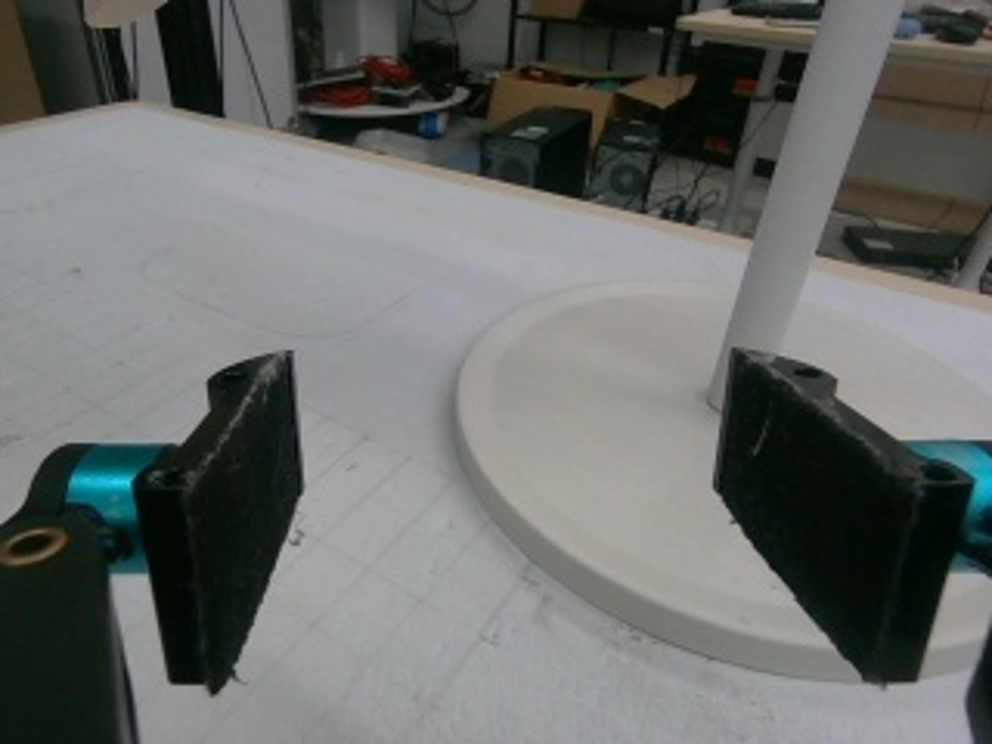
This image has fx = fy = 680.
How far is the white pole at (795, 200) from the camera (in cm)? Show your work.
Actual size ≈ 1.8 cm
Endpoints: (770, 191), (828, 212)
Apparent size = √((828 − 770)² + (212 − 191)²) = 62 px
Depth = focal length × actual size ÷ apparent size = 680 × 1.8 ÷ 62 = 19.7 cm
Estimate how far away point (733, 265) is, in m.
0.38
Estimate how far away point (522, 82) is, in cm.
245.2
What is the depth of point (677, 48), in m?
2.66
